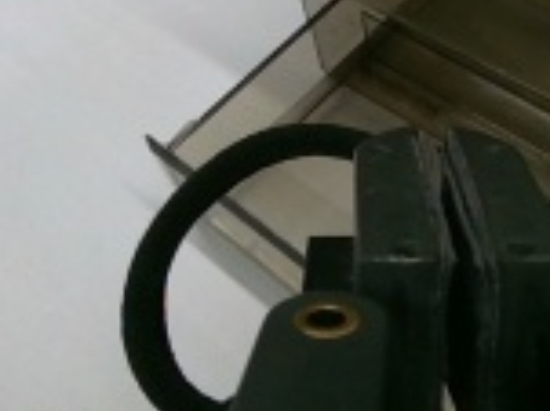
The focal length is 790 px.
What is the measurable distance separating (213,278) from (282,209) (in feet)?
0.080

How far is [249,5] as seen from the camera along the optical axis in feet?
0.821

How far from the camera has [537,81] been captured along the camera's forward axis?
0.157 metres

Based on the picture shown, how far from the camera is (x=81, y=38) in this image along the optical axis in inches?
10.23

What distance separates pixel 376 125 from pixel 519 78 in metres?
0.056

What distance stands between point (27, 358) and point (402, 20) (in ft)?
0.395

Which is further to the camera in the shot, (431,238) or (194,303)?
(194,303)

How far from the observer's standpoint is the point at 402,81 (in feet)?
0.702

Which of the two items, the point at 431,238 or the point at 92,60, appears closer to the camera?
the point at 431,238

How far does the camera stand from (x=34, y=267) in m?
0.215

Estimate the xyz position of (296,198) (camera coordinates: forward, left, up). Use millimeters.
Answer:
(205, -6, 2)

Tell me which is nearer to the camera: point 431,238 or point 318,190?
point 431,238

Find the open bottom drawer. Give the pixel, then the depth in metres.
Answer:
(424,107), 0.209 metres

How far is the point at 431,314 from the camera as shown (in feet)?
0.253

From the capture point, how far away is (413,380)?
0.079 metres

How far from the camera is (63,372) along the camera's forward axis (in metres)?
0.196

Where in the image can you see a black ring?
[173,252]

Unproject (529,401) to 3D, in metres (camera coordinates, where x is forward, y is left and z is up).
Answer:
(0.077, -0.025, -0.019)

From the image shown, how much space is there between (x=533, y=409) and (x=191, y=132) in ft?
0.400
